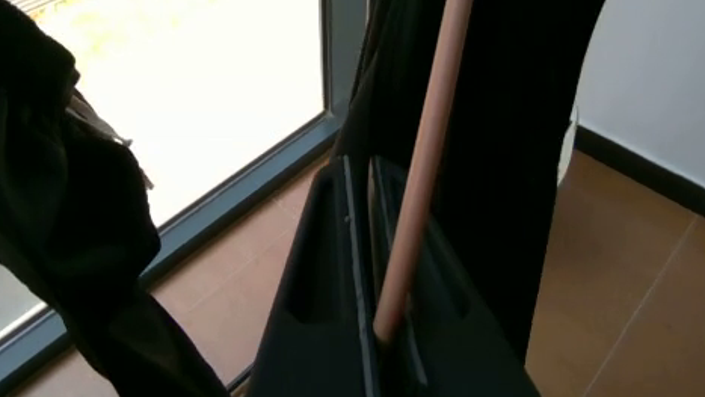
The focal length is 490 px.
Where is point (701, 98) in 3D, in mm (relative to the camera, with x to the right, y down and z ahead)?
(840, -242, 1229)

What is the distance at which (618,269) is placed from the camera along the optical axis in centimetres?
133.3

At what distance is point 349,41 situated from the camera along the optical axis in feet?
4.40

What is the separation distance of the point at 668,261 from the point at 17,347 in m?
1.69

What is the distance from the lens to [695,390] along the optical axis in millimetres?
1135

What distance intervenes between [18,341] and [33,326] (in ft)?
0.15

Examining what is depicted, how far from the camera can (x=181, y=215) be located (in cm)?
139.8

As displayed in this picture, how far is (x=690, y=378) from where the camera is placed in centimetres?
115.2

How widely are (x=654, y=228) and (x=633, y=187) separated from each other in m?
0.15

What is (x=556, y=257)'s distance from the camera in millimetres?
1359

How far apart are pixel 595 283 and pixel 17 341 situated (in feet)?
4.87

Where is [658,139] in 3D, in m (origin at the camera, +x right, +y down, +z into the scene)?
(0.825, -0.160, 1.371)

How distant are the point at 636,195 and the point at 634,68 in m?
0.39

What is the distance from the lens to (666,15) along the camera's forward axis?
45.98 inches

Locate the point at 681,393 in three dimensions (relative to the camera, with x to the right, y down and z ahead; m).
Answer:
(0.729, 0.433, 1.130)

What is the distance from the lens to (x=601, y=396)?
44.28 inches

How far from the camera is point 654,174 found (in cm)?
144.1

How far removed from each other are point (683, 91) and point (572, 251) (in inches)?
18.75
